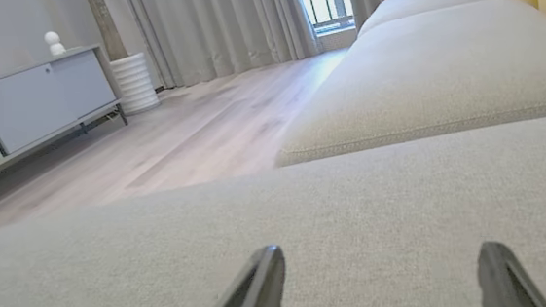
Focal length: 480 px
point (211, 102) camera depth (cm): 322.2
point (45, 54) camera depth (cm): 337.6
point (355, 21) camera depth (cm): 379.1
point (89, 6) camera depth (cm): 378.3
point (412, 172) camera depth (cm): 38.7
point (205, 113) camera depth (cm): 297.8
